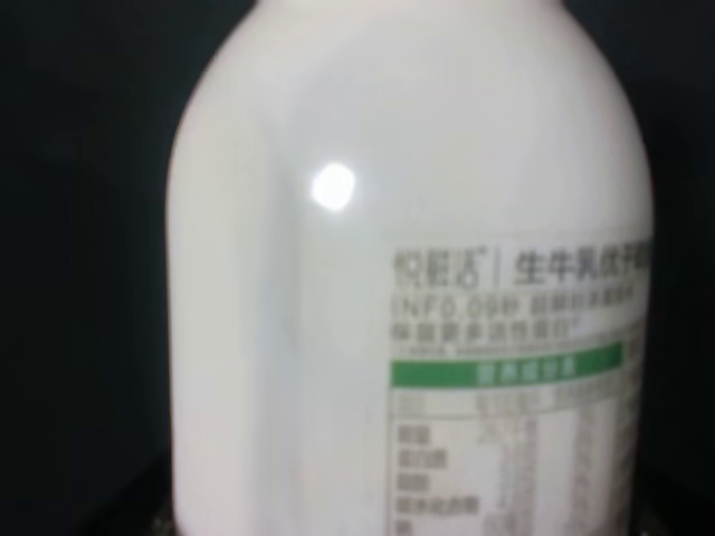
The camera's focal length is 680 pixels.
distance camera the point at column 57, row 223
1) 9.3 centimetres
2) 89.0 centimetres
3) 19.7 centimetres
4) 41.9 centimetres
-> 3
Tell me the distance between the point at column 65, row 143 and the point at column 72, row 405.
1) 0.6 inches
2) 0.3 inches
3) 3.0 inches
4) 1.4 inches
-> 3
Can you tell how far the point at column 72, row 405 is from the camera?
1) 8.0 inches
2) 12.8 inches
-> 1
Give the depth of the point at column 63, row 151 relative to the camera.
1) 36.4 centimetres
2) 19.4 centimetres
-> 2
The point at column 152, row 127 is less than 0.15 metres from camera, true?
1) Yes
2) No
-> 2
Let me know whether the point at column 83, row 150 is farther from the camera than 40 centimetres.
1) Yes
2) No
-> 2
